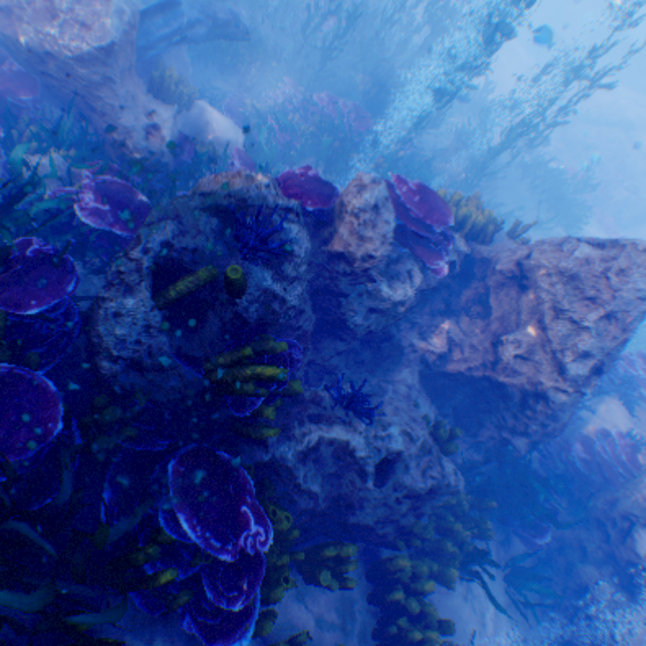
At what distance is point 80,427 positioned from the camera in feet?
14.4

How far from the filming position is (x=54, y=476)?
401cm

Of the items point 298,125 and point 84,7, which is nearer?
point 84,7

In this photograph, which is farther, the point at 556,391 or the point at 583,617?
the point at 583,617

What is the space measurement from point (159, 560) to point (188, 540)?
28cm

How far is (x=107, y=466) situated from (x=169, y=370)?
101 cm

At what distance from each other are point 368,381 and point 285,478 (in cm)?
308

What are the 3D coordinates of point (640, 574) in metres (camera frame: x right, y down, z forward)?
(5.36, 4.31, 9.69)

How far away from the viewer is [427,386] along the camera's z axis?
909cm

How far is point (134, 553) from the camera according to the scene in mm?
3857

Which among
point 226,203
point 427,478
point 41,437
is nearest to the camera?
point 41,437

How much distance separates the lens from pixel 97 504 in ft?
14.1

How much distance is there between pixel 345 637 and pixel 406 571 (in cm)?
106

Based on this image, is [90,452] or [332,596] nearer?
[90,452]

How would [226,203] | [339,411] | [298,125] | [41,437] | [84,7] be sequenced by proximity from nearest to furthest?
1. [41,437]
2. [226,203]
3. [339,411]
4. [84,7]
5. [298,125]

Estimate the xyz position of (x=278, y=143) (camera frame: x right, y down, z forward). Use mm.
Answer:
(-1156, -4484, 12893)

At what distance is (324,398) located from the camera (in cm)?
587

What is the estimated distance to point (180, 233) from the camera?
15.3 ft

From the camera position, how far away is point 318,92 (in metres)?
16.3

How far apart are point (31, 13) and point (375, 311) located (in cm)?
736

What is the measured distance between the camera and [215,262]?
476 cm

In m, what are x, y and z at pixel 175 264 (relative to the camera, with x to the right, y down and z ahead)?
(-1.35, -0.54, 4.62)

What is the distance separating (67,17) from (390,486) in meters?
8.50
